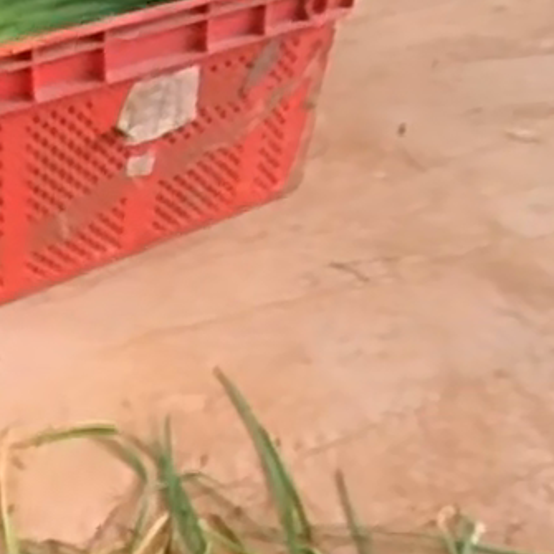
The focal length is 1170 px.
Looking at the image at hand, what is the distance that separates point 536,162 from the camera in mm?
1542

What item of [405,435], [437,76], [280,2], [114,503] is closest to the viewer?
[114,503]

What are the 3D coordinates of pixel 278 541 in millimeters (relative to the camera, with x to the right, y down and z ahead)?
(2, 233, 1017)

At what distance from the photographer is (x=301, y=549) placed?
1005 mm

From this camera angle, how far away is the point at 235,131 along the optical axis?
4.463 ft

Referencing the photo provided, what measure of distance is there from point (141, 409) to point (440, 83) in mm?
851

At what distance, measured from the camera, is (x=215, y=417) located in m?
1.146

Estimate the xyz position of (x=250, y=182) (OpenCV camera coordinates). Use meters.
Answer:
(-0.033, -0.114, 1.434)

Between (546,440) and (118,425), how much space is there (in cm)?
43.5

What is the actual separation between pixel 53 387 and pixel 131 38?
0.354 m

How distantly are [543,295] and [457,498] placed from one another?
1.200ft

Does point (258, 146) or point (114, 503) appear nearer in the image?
point (114, 503)

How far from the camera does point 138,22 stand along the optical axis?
1176mm

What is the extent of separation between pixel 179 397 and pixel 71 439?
0.127m

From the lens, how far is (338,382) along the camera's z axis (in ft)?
3.977

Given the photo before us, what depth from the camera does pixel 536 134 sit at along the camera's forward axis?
1.618m

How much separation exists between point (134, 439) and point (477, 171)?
653 millimetres

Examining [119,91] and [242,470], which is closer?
[242,470]

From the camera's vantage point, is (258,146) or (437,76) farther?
(437,76)

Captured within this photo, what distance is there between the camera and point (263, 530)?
3.376ft

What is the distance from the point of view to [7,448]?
3.502ft

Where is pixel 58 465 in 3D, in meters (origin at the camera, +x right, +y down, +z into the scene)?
(-0.201, 0.174, 1.058)

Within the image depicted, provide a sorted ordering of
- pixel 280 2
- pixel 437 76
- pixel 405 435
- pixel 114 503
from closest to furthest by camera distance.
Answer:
pixel 114 503, pixel 405 435, pixel 280 2, pixel 437 76
